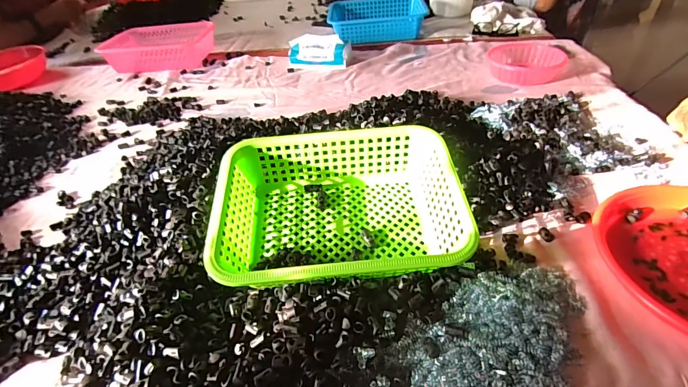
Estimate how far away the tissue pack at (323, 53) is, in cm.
97.9
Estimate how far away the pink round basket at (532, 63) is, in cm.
87.6
